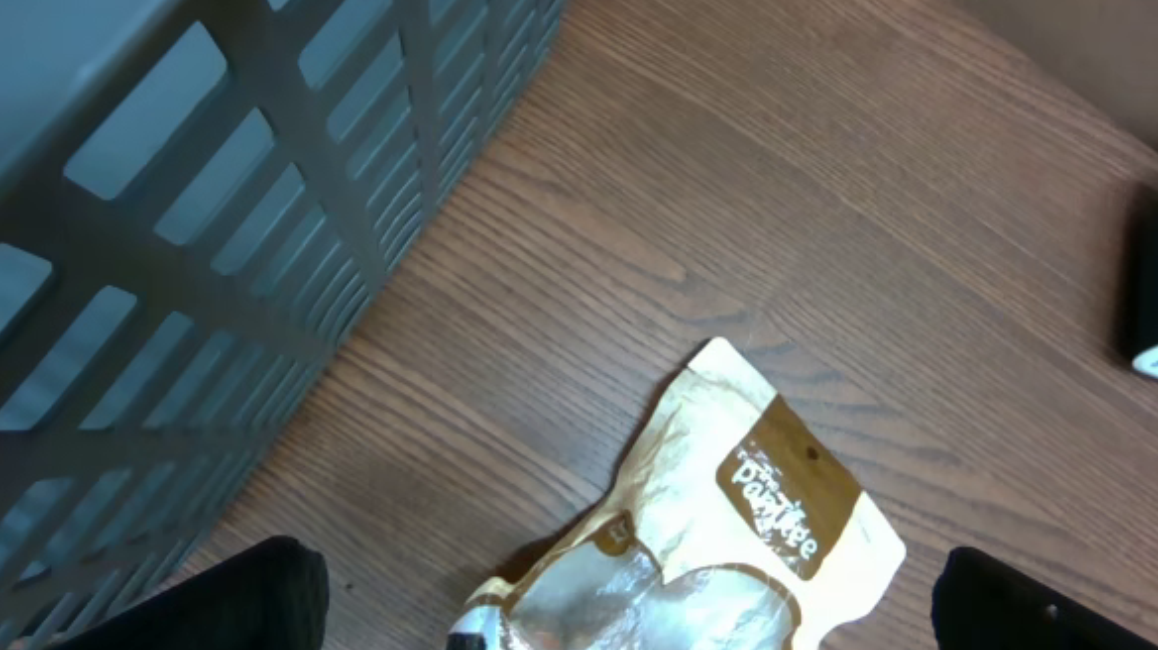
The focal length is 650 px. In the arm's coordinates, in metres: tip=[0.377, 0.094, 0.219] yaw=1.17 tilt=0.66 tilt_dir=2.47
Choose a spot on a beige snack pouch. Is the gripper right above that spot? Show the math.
Beige snack pouch: at (734, 551)
Going straight down, the gripper lands at: (528, 496)
Gap right in the image ~ 0.093 m
Gap up in the image ~ -0.024 m
Image right, in the arm's axes = (cos(yaw), sin(yaw)) = (cos(1.17), sin(1.17)) = (0.390, 0.921)
Image up, in the arm's axes = (-sin(yaw), cos(yaw)) = (-0.921, 0.390)
Move = gap right * image right + gap up * image up = 0.093 * (0.390, 0.921) + (-0.024) * (-0.921, 0.390) = (0.058, 0.076) m
Target = tip + move = (0.377, 0.094) + (0.058, 0.076) = (0.435, 0.170) m
Length of the move = sqrt(0.058**2 + 0.076**2) = 0.096 m
Lined up (within 0.02 m)? 0.096 >= 0.02, so no
